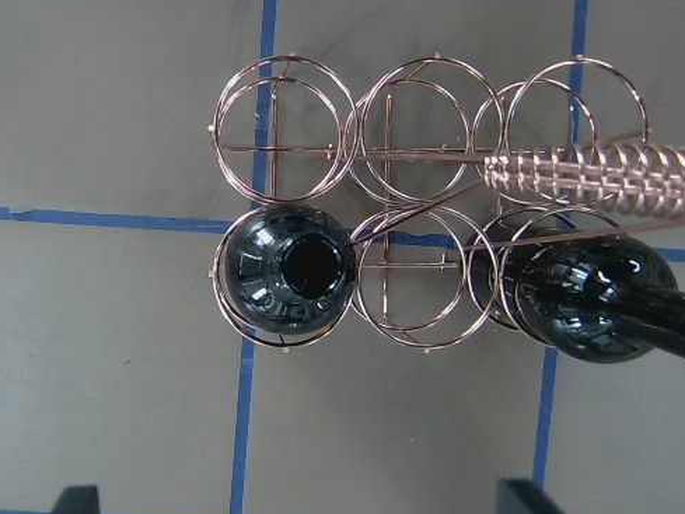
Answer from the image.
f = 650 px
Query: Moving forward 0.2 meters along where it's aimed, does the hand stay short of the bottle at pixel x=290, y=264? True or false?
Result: false
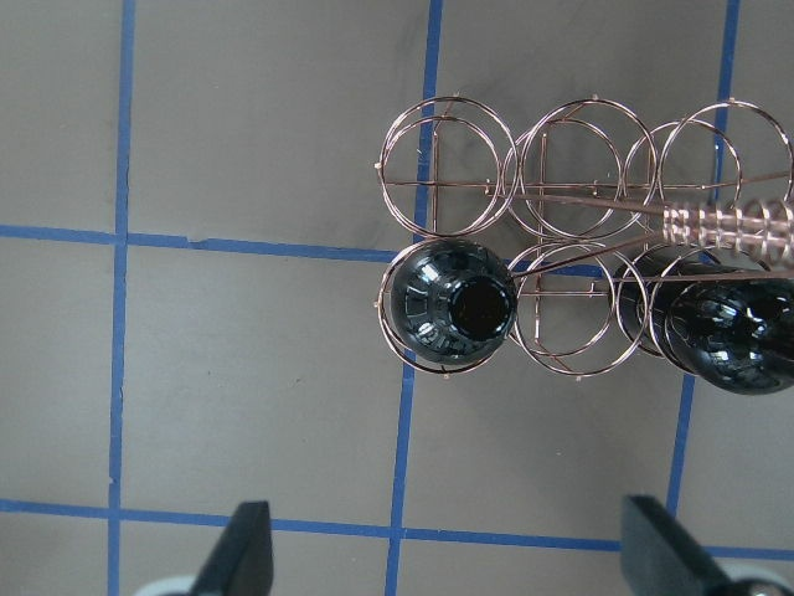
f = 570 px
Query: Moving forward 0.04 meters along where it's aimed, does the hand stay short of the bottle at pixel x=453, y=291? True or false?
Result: true
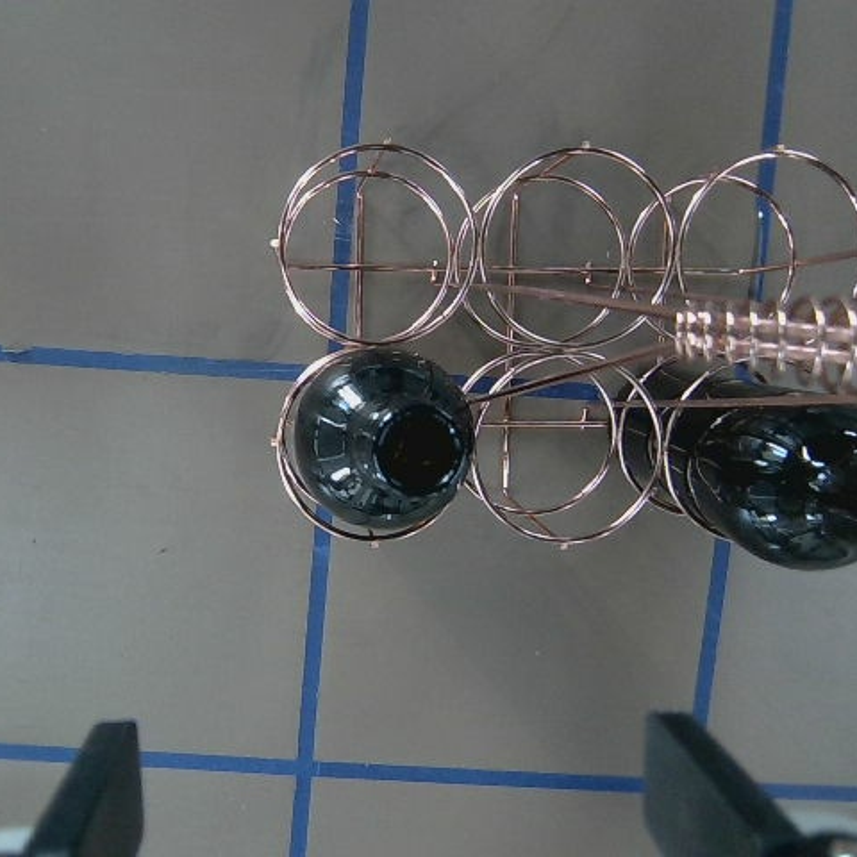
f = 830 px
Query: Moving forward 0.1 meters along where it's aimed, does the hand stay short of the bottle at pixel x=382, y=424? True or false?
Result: false
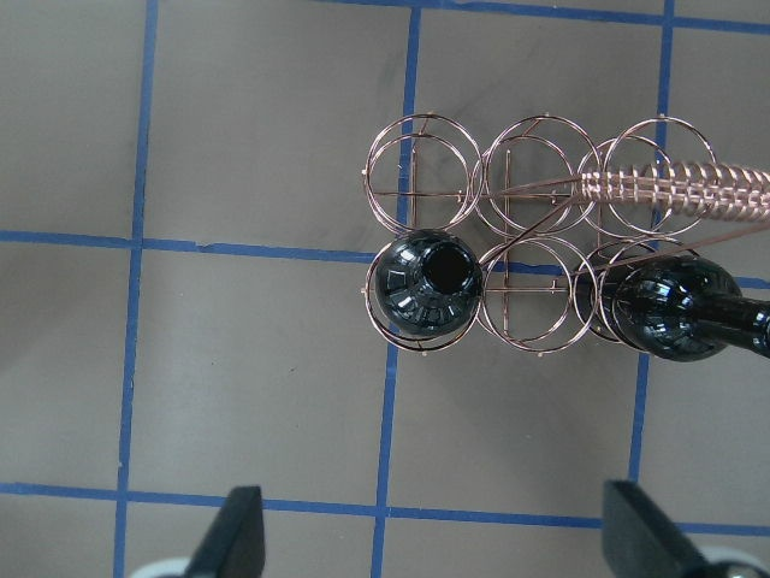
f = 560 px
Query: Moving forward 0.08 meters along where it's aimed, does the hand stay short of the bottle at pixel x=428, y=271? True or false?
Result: true
